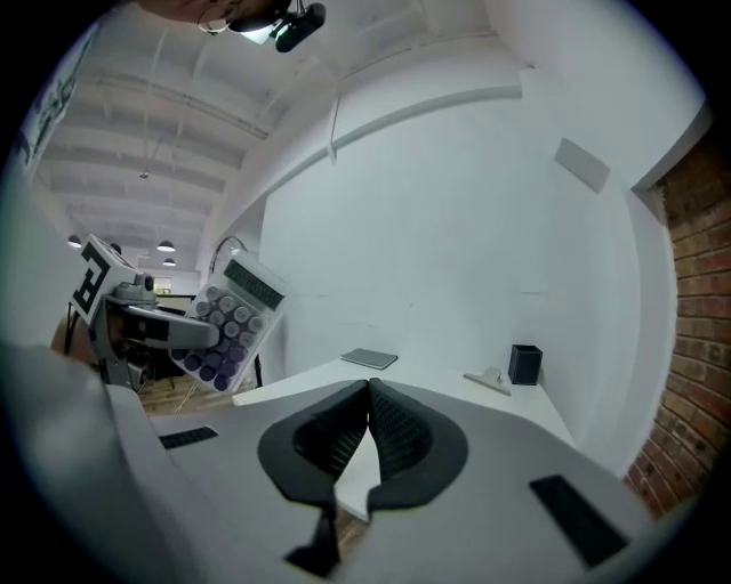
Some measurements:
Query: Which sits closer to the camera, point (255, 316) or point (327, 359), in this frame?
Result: point (255, 316)
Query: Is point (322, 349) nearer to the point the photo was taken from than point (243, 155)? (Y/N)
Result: Y
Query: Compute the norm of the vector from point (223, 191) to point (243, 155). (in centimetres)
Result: 118.1 centimeters
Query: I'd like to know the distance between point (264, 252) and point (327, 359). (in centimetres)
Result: 126.8 centimeters
